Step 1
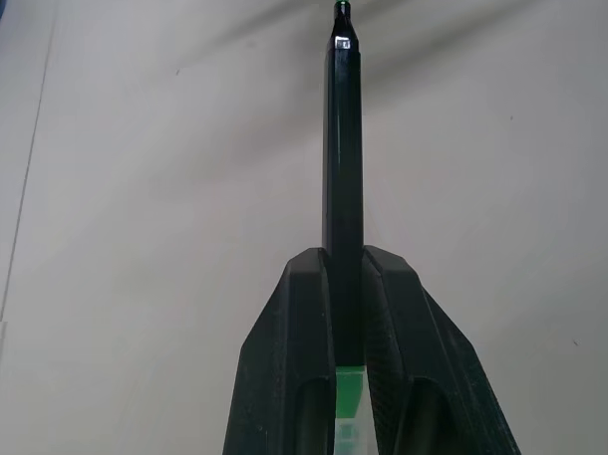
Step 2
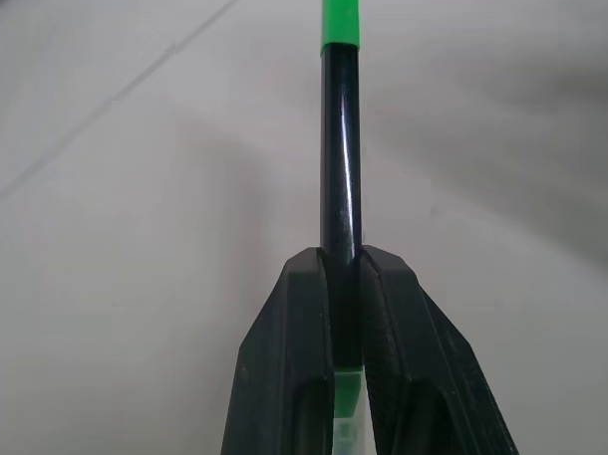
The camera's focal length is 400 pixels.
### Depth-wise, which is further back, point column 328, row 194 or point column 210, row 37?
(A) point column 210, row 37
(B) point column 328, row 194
(A) point column 210, row 37

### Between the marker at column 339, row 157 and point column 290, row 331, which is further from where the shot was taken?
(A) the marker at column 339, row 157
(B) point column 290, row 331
(A) the marker at column 339, row 157

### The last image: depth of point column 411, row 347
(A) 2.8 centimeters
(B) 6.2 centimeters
(B) 6.2 centimeters

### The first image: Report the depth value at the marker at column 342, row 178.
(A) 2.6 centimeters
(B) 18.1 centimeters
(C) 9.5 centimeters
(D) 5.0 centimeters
(C) 9.5 centimeters

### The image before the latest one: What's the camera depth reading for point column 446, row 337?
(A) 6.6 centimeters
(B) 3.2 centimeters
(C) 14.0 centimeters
(A) 6.6 centimeters

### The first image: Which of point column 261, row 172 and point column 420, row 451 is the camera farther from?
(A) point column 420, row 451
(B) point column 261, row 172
(B) point column 261, row 172

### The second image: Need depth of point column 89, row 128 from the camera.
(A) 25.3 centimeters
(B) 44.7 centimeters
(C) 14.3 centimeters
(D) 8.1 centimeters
(A) 25.3 centimeters

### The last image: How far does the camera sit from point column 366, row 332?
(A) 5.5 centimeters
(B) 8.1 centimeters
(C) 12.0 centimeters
(B) 8.1 centimeters

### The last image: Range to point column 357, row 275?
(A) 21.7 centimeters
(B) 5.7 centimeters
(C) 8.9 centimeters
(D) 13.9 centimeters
(C) 8.9 centimeters

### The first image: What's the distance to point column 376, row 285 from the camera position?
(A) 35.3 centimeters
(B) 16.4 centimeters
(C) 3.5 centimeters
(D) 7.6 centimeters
(D) 7.6 centimeters

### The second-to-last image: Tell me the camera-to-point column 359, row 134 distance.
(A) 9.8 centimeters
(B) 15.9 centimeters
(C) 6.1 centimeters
(A) 9.8 centimeters

